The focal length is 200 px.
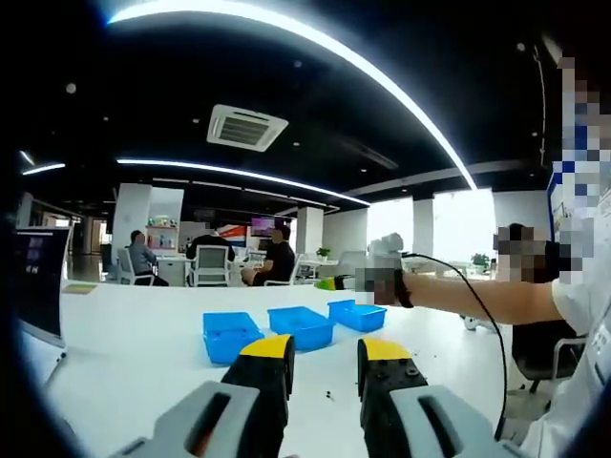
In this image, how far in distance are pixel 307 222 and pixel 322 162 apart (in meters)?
2.09

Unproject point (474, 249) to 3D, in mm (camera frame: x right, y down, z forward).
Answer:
(3476, 48, 3597)

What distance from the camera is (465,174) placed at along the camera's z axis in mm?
2897

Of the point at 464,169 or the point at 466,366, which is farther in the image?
the point at 464,169

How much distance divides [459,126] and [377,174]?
2202 millimetres

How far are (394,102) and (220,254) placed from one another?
2.91 m

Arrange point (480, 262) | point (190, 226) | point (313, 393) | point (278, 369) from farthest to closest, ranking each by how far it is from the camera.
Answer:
point (190, 226), point (480, 262), point (313, 393), point (278, 369)

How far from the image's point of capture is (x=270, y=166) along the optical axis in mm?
3677

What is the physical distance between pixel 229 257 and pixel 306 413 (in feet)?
8.66

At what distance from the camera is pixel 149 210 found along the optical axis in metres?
2.78

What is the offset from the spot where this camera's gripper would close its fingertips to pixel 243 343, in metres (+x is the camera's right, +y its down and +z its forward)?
(-0.142, 0.131, 0.208)

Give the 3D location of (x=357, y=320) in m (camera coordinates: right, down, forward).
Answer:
(0.107, 0.209, 0.547)

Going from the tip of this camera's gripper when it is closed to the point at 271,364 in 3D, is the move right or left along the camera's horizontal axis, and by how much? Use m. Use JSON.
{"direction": "left", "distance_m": 0.019}

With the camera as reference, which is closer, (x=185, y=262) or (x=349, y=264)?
(x=349, y=264)

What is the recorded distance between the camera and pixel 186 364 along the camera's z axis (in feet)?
0.89

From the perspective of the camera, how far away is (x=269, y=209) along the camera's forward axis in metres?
5.52

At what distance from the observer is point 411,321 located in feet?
2.02

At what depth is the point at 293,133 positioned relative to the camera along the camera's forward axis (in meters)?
2.59

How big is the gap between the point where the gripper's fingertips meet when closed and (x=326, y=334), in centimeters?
35.9

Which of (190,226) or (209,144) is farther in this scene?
(190,226)

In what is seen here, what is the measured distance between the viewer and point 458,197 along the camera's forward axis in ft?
12.86

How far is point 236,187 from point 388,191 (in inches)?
152.08

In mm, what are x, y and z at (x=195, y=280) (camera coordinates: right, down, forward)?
(-1593, 416, 2194)

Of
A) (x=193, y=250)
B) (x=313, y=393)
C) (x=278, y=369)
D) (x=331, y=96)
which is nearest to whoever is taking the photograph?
(x=278, y=369)

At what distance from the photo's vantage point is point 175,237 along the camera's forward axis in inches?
121.30

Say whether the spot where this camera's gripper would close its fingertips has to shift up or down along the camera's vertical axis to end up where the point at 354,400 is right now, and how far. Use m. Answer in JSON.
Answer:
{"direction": "down", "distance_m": 0.182}

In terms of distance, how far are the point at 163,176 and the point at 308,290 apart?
191.08 inches
